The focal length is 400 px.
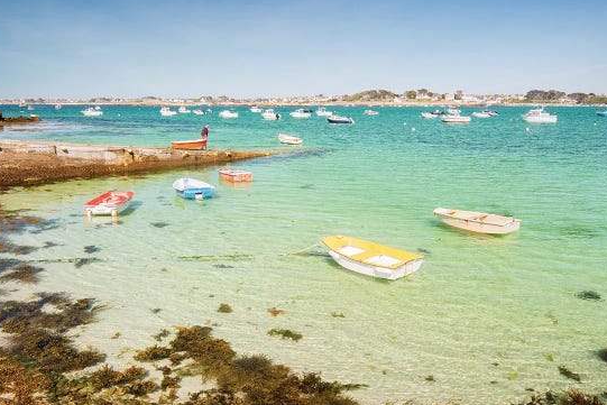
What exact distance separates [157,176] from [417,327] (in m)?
25.7

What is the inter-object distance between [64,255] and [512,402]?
14354 mm

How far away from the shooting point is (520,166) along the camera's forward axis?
118 feet

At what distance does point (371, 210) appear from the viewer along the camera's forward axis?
21.3 m

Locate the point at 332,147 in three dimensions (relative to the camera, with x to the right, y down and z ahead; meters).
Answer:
(3.69, -6.95, 51.71)

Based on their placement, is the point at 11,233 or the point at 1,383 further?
the point at 11,233

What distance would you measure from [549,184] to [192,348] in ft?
91.1

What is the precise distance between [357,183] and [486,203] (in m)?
8.90

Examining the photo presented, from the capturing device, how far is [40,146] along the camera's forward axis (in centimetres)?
3232

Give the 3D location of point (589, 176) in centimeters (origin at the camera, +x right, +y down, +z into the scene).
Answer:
(2178, -191, 3098)

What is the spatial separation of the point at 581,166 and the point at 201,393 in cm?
3943

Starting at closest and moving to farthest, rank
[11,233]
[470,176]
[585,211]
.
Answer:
[11,233], [585,211], [470,176]

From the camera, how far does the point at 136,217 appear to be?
19605 mm

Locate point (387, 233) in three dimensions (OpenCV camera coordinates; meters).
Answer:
(3.63, 1.39, 17.36)

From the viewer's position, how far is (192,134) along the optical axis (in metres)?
69.7

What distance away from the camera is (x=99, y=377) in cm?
770

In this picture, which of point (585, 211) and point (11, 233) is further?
point (585, 211)

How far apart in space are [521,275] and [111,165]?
2888 cm

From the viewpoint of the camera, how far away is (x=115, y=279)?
12335 millimetres

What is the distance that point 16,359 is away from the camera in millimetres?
8161

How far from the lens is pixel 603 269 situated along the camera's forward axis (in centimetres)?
1374

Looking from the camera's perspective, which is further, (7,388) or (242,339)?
(242,339)

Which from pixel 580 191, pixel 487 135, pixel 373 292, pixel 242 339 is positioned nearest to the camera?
pixel 242 339
